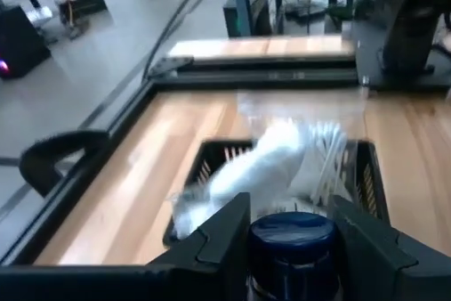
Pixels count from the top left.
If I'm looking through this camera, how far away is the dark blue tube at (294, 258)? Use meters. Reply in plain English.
The z-distance from the camera to the dark blue tube at (294, 258) is 0.081 metres.
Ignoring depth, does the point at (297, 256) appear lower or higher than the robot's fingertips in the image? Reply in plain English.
In the image, the point at (297, 256) appears lower than the robot's fingertips.
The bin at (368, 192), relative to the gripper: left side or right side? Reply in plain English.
Measured against the claw, the bin at (368, 192) lies right.
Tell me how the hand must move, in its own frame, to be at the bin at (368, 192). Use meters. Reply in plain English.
The TCP reaches the bin at (368, 192) after a tool-frame translation of 0.071 metres right, 0.044 metres down and 0.108 metres forward.
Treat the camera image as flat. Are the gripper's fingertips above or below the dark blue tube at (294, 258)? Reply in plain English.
In the camera image, the gripper's fingertips are above the dark blue tube at (294, 258).
